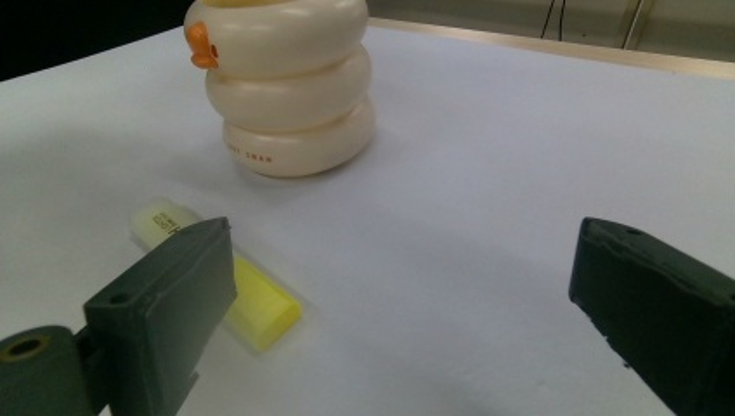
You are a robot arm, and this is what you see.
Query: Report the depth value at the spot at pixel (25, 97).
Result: 385 millimeters
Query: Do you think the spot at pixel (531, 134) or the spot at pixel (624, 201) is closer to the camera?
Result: the spot at pixel (624, 201)
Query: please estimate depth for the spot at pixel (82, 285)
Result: 185 millimeters
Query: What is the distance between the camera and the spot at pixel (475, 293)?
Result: 164 millimeters
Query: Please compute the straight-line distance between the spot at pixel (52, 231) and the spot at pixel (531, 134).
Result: 304 millimeters
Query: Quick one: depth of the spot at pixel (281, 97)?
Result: 198 millimeters
